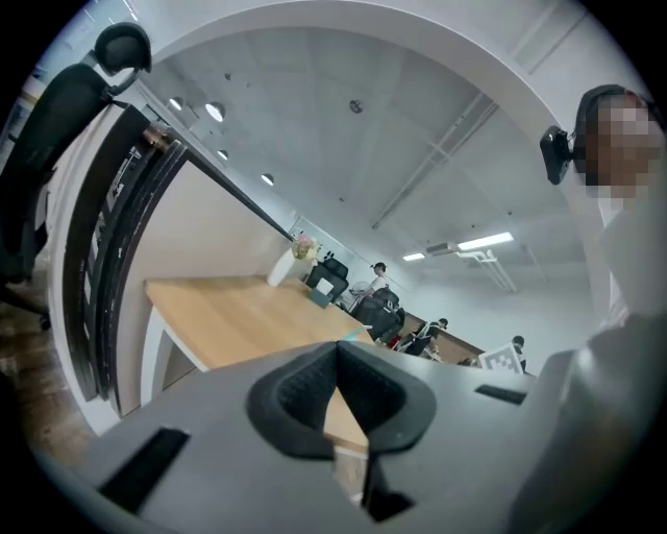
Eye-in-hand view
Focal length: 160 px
more distant of the spot at pixel (x=431, y=225) / the spot at pixel (x=435, y=156) = spot at pixel (x=431, y=225)
Euclidean the spot at pixel (x=345, y=152)–the spot at pixel (x=435, y=156) (m) = 2.1
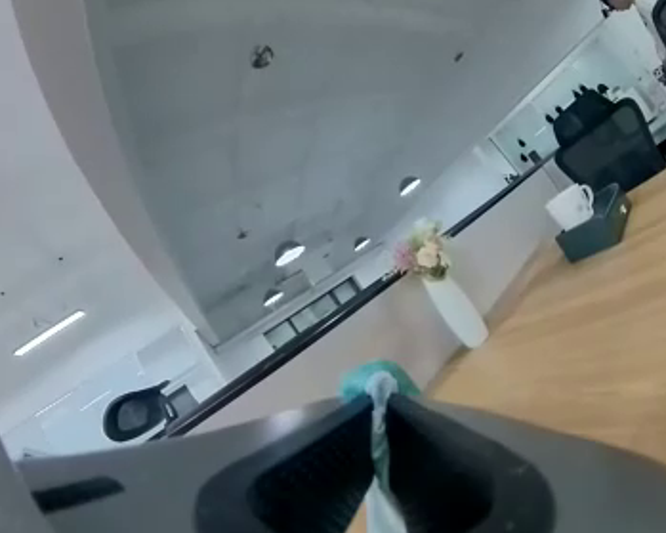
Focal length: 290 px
more distant of the spot at pixel (x=277, y=75) / the spot at pixel (x=462, y=237) = spot at pixel (x=277, y=75)
Euclidean the spot at pixel (x=319, y=44)–the spot at pixel (x=277, y=75) (m) = 0.6
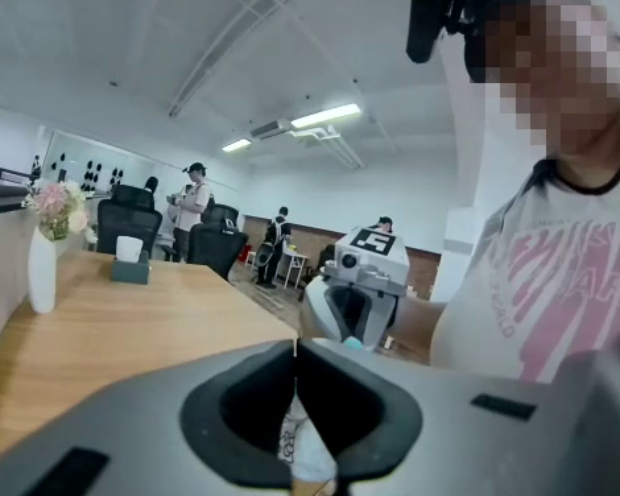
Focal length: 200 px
more distant of the spot at pixel (x=228, y=252) / the spot at pixel (x=164, y=153) = spot at pixel (x=164, y=153)
Euclidean the spot at pixel (x=359, y=182)–the spot at pixel (x=228, y=252) (m) = 3.1
